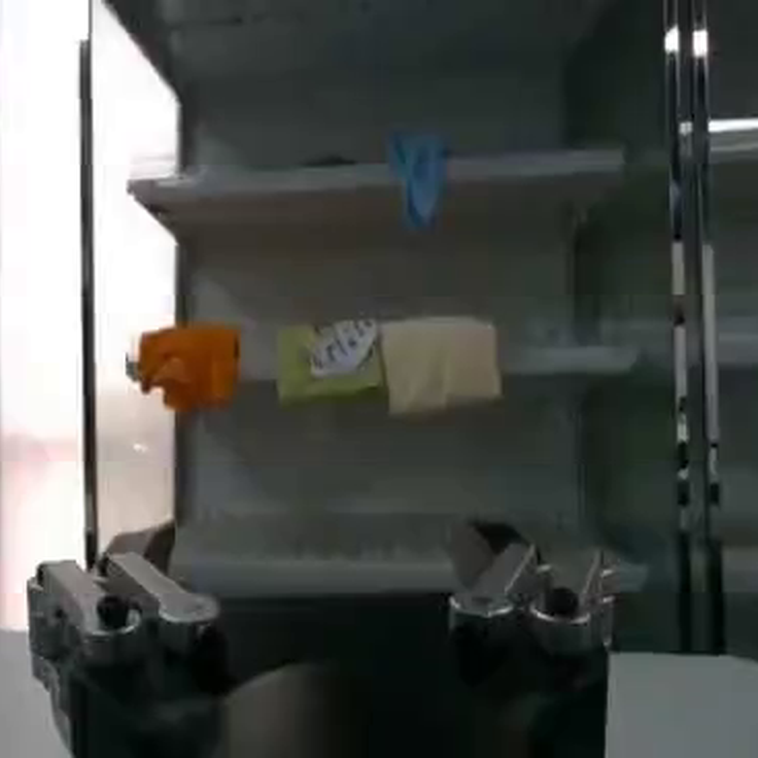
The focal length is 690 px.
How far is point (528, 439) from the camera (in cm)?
148.9
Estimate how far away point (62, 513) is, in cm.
191.9
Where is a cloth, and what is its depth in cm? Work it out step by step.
Position in the image: (439, 351)
Opposite edges: (386, 369), (494, 357)
Size in the image = √((494 − 386)² + (369 − 357)²) = 109 px
Physical size ≈ 18.3 cm
Depth = focal length × physical size ÷ size in the image = 690 × 18.3 ÷ 109 = 115.8 cm
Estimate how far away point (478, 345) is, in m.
1.16
